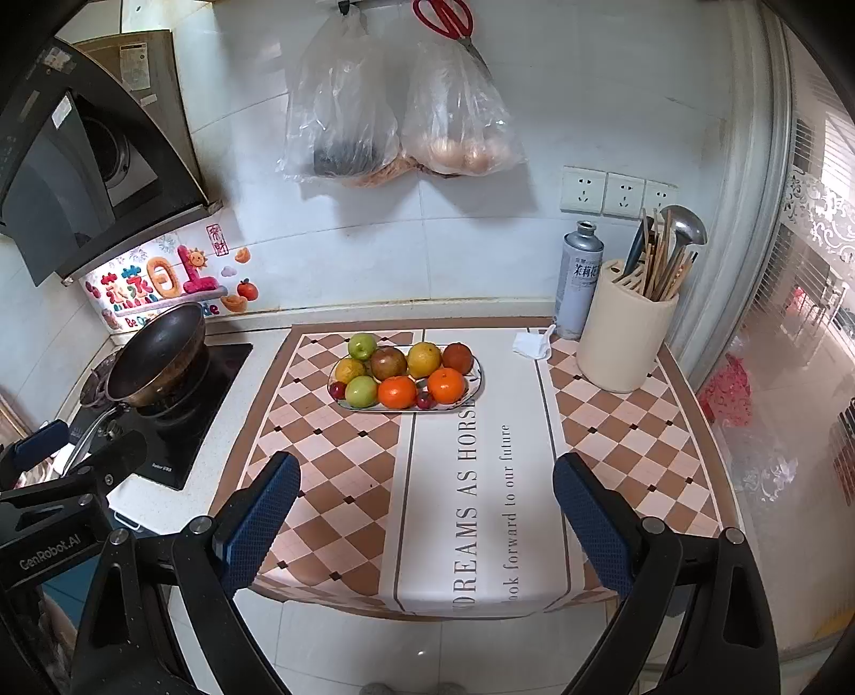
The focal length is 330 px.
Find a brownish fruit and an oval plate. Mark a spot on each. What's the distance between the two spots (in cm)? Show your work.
Brownish fruit: pixel (389, 362), depth ≈ 57.0 cm
Oval plate: pixel (477, 381), depth ≈ 56.7 cm
Offset in the image plane ≈ 15.6 cm
Depth offset = 57.0 − 56.7 = 0.3 cm
Total distance = √(offset in the image plane² + depth offset²) = √(15.6² + 0.3²) = 15.6 cm
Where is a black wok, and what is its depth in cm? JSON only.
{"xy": [158, 356], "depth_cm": 62.8}
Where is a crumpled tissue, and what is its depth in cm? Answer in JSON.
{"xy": [533, 345], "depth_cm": 63.6}
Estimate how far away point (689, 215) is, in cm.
35.8
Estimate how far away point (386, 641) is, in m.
0.820
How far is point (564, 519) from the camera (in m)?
0.398
